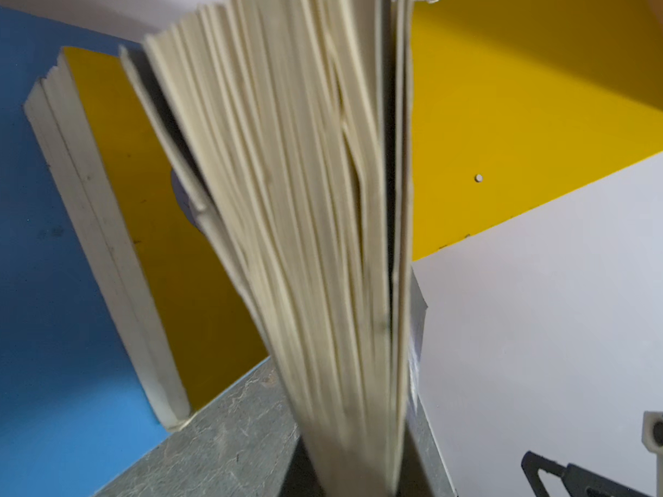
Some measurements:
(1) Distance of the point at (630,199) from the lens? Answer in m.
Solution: 0.497 m
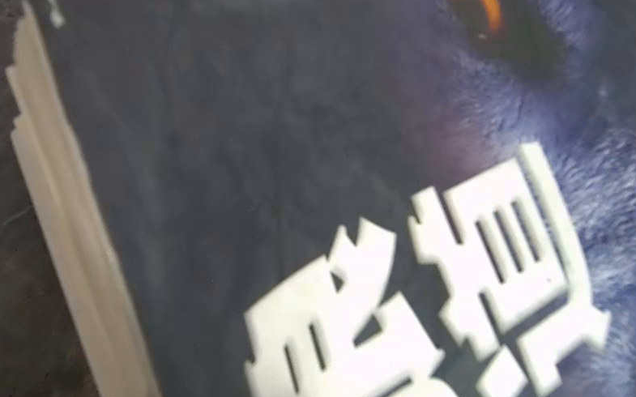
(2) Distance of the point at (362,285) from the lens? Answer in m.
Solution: 0.108 m
